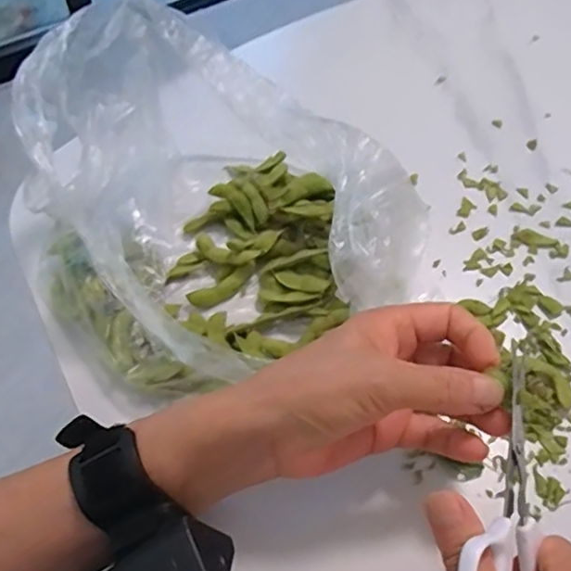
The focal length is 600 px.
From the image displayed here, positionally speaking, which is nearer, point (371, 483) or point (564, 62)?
point (371, 483)

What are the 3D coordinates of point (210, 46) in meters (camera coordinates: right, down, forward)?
(-0.047, -0.149, 0.424)

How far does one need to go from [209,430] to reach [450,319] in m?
0.137

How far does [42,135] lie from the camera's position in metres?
0.343

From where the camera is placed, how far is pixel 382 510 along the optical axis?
0.318 meters

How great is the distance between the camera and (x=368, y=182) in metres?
0.353

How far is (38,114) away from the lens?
1.144 feet

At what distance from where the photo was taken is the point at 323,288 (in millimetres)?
397

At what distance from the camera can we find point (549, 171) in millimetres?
480

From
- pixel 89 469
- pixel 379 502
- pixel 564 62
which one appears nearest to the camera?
pixel 89 469

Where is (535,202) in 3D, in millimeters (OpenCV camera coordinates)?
(188, -59, 461)

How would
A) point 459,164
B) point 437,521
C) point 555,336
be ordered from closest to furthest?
point 437,521, point 555,336, point 459,164

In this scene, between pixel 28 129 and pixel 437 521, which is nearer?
pixel 437 521

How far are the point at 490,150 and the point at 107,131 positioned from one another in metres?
0.288

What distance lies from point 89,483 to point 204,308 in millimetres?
152

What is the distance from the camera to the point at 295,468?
0.284 m

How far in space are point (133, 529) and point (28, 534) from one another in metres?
0.050

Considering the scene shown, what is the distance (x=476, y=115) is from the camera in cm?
52.2

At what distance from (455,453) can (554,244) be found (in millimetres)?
213

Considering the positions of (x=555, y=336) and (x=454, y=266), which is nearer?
(x=555, y=336)

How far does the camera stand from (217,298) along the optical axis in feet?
1.330

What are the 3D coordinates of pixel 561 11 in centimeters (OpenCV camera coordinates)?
(26.1, -25.1, 60.8)

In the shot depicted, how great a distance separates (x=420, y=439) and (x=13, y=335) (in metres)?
1.157
